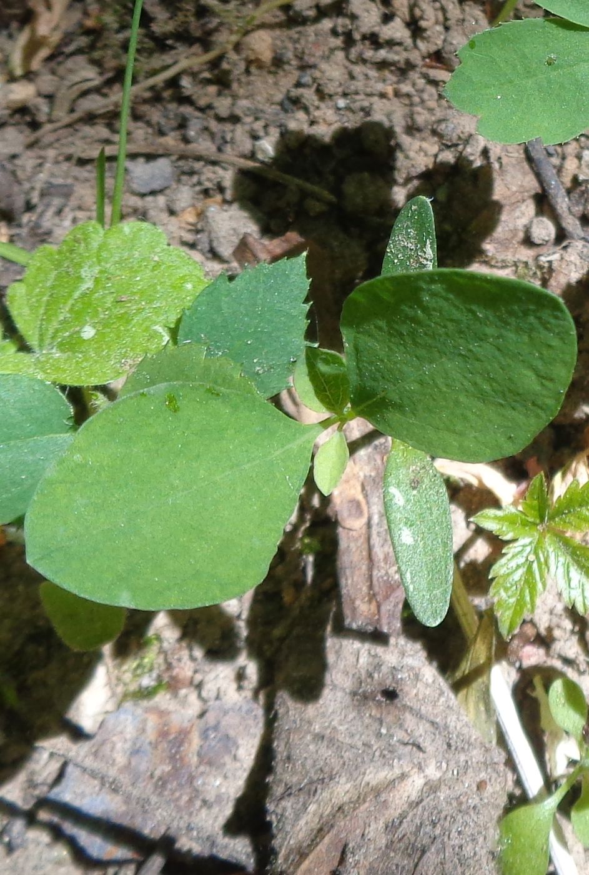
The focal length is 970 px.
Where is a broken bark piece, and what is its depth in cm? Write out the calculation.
Location: (366, 540)
Edges: (357, 419), (371, 631)
Size in pixels = sqrt((371 - 357)**2 + (631 - 419)**2) = 212 px
True size ~ 2.4 cm
Depth = focal length * true size / size in pixels = 970 * 2.4 / 212 = 11.0 cm
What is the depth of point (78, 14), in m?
0.13
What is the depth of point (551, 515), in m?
0.10
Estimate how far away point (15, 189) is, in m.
0.12
